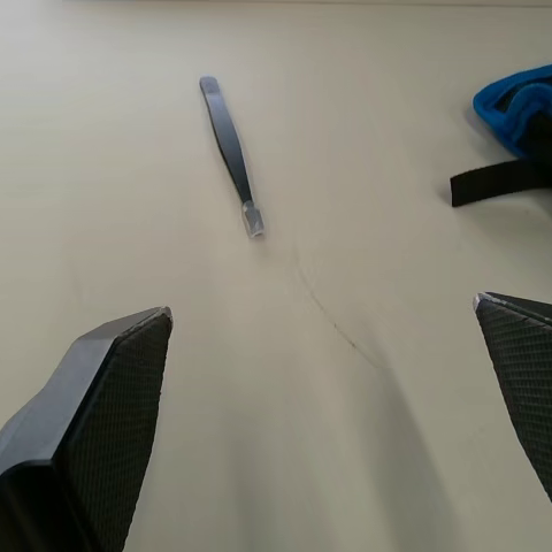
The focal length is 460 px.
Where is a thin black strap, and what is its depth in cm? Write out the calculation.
Position in the image: (519, 175)
Endpoints: (501, 164), (506, 193)
Size in pixels = sqrt((506 - 501)^2 + (193 - 164)^2) = 29 px
Actual size ≈ 1.4 cm
Depth = focal length * actual size / size in pixels = 460 * 1.4 / 29 = 22.2 cm
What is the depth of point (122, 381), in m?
0.073
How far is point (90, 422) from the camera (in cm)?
6.2
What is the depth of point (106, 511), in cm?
6.6
